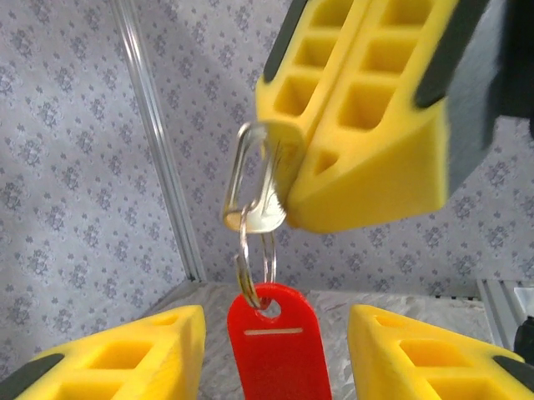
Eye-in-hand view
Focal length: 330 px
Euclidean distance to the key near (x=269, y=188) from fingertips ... 42 mm
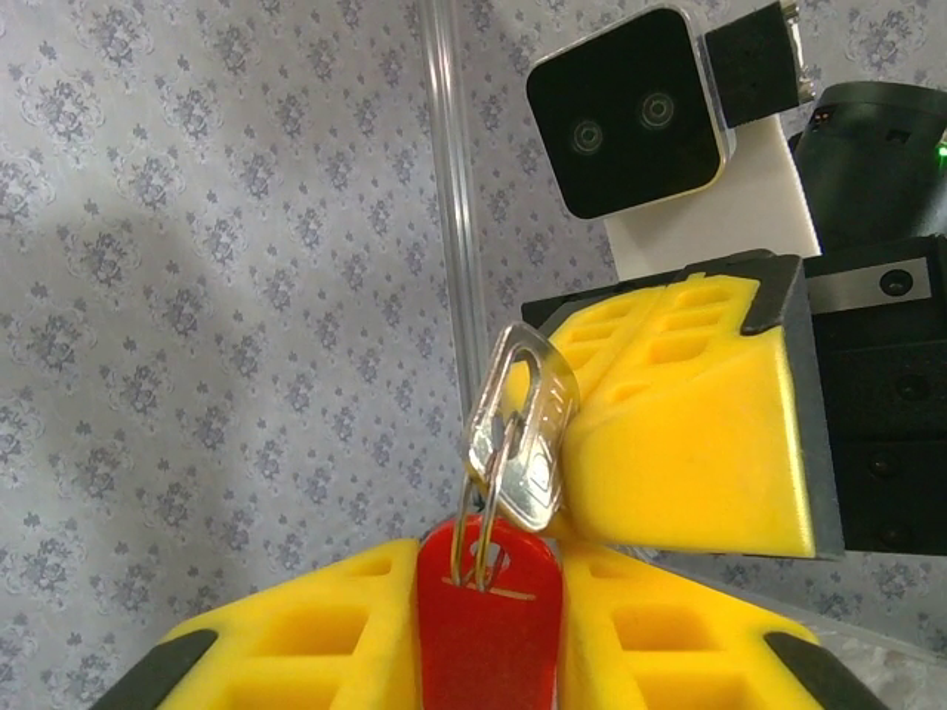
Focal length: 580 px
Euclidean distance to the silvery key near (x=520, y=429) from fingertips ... 34 mm
